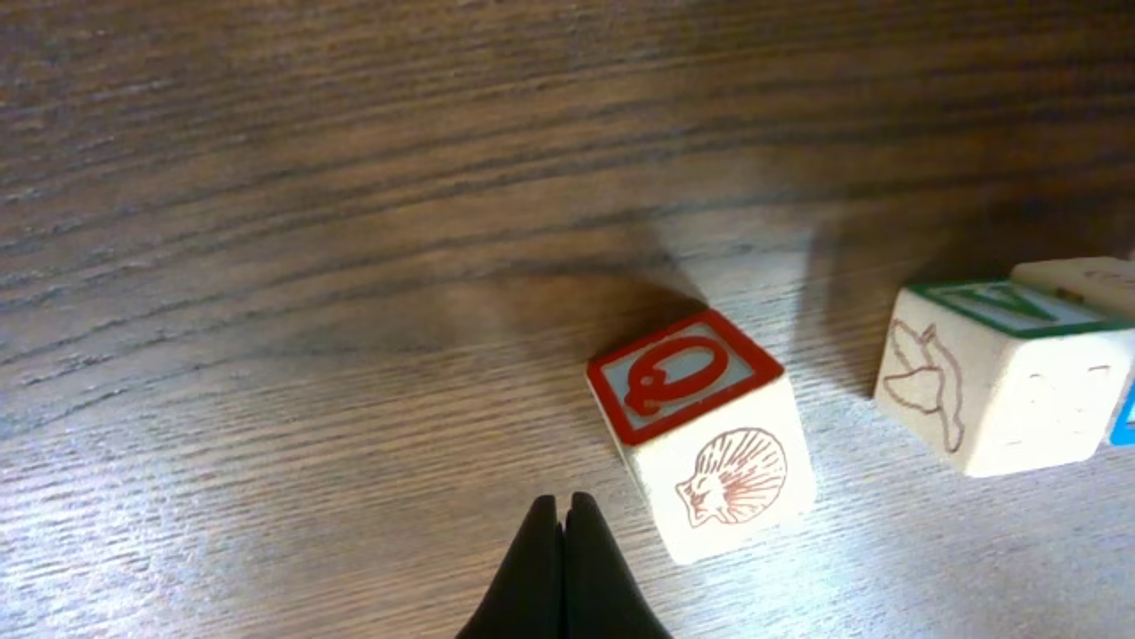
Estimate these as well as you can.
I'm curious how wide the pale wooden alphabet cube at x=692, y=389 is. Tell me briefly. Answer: roughly 29 millimeters
